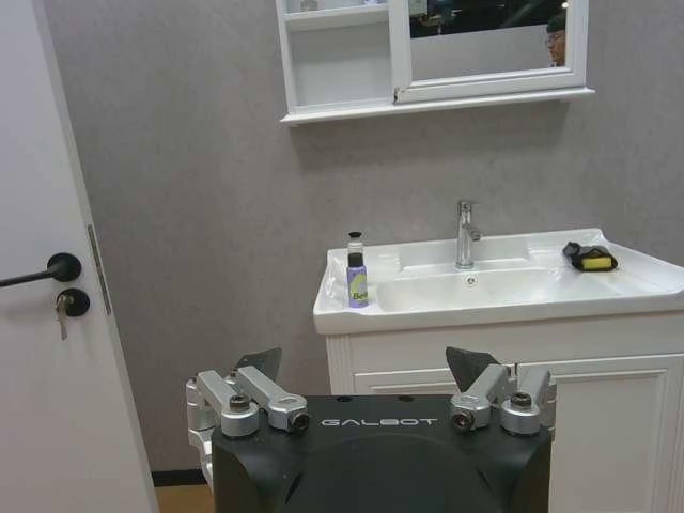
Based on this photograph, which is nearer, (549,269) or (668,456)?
(668,456)

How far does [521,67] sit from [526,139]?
0.648 ft

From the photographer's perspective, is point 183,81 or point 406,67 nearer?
point 406,67

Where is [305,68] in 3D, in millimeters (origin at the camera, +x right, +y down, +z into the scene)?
(-108, -536, 1151)

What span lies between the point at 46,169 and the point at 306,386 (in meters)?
0.96

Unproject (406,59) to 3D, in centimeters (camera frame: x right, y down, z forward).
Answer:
(15.3, -50.3, 102.8)

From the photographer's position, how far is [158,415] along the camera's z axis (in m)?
1.42

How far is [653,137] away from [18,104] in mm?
1473

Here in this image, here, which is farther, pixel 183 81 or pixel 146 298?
pixel 146 298

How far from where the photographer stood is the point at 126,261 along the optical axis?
1.29 metres

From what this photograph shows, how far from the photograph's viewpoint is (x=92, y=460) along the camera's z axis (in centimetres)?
82.5

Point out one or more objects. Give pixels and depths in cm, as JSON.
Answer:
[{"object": "purple bottle", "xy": [358, 284], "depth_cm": 92.8}]

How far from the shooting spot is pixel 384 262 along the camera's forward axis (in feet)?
3.98

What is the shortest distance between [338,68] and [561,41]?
1.855 ft

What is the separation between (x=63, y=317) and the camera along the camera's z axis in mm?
734

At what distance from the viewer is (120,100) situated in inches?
46.63

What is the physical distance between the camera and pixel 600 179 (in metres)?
1.19

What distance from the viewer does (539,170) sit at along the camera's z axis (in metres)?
1.19
